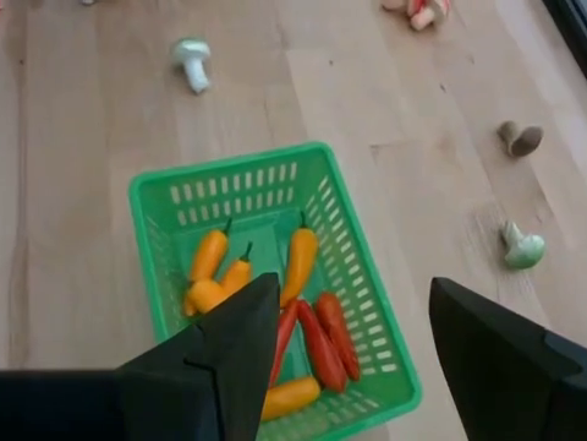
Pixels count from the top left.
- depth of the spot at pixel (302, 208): 0.271 metres.
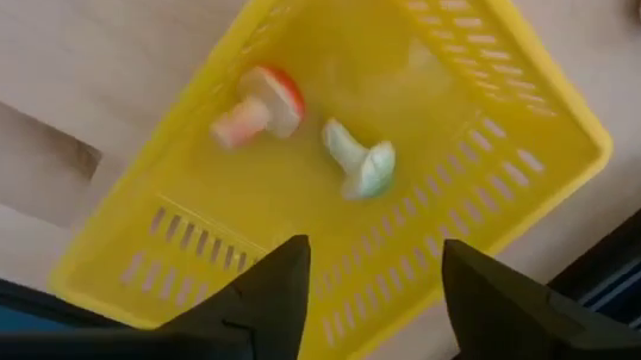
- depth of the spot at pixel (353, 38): 0.145 metres.
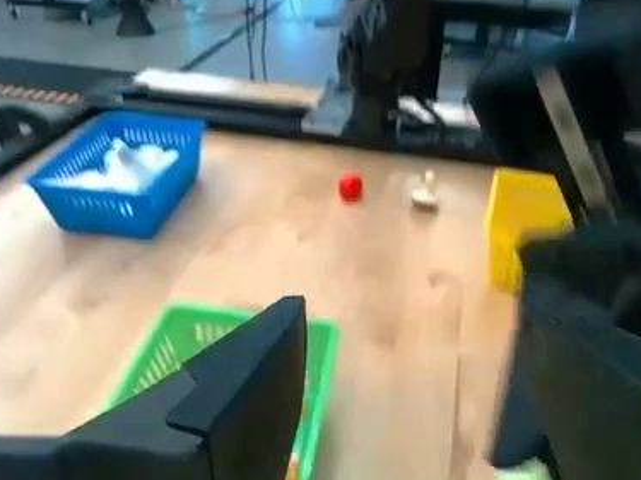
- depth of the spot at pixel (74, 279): 0.473 metres.
